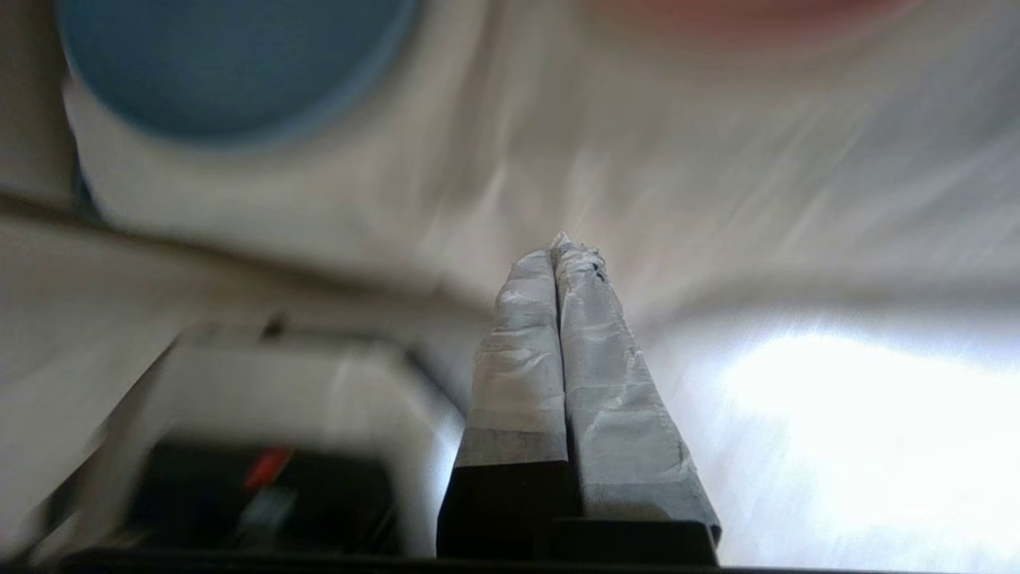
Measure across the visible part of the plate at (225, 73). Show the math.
Actual size ≈ 16.2 cm
Edge pixels: (74, 73), (382, 73)
Size in the image = 382 - 74 = 308 px
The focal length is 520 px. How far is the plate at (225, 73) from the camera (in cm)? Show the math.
Distance from the camera = focal length × actual size / size in the image = 520 × 16.2 / 308 = 27.4 cm
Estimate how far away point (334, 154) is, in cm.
26.4
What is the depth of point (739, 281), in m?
0.356
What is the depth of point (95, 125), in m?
0.275
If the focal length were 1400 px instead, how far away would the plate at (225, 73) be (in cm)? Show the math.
Distance from the camera = focal length × actual size / size in the image = 1400 × 16.2 / 308 = 73.6 cm
